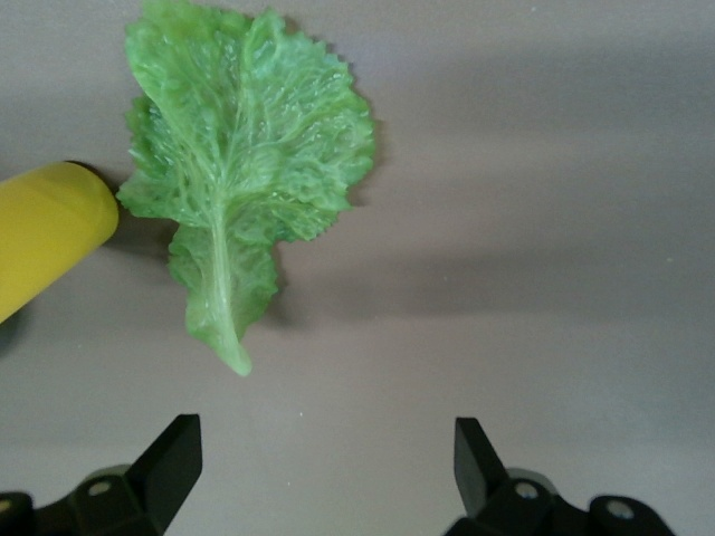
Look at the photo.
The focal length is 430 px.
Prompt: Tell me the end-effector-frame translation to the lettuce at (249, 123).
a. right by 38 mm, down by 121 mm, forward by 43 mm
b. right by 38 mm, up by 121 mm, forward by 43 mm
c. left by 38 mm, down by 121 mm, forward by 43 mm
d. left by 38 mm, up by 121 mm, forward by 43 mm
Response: d

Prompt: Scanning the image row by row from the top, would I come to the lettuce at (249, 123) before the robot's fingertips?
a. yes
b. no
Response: a

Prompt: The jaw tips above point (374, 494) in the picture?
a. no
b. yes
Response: b

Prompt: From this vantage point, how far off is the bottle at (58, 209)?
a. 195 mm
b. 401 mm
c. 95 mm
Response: a

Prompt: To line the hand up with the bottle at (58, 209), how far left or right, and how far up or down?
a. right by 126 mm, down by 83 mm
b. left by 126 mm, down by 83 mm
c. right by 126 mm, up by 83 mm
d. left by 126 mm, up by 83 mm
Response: d

